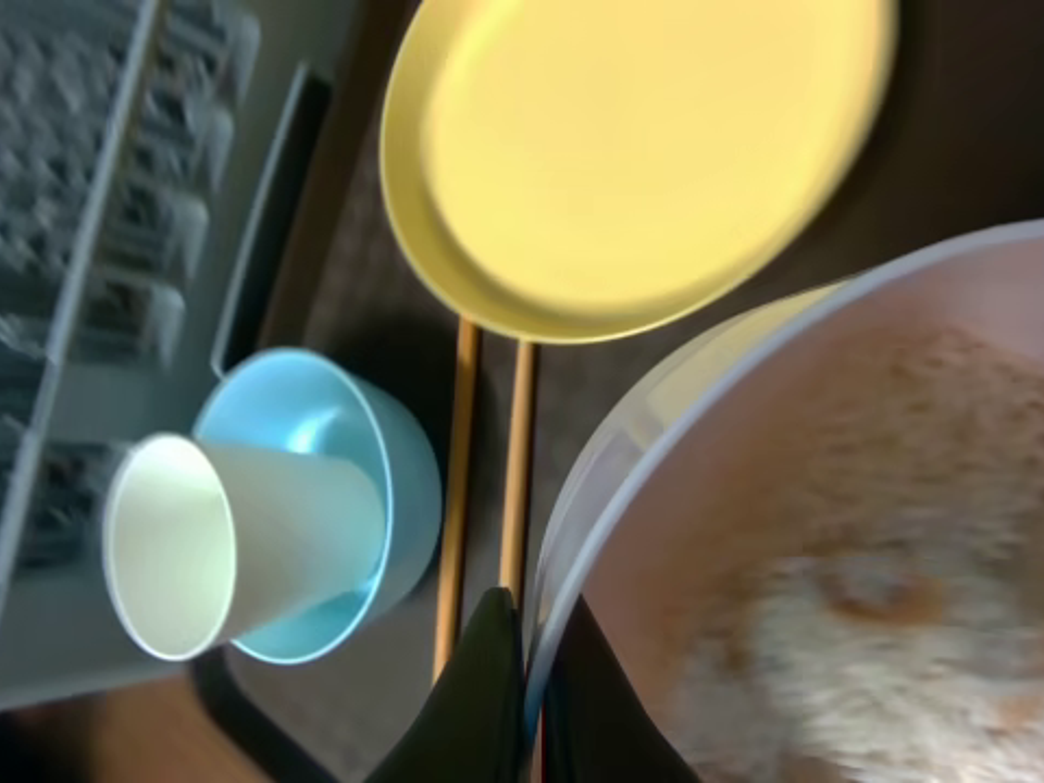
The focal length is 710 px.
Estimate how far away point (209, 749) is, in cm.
35.1
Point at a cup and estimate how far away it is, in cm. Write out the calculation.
Pixel: (242, 523)
Endpoints: (244, 446), (244, 631)
Apparent span = 631 - 446 = 185 px
Actual span ~ 6.3 cm
Distance = focal length * actual span / apparent span = 710 * 6.3 / 185 = 24.2 cm
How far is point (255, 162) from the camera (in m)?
0.310
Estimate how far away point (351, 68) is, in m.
0.326
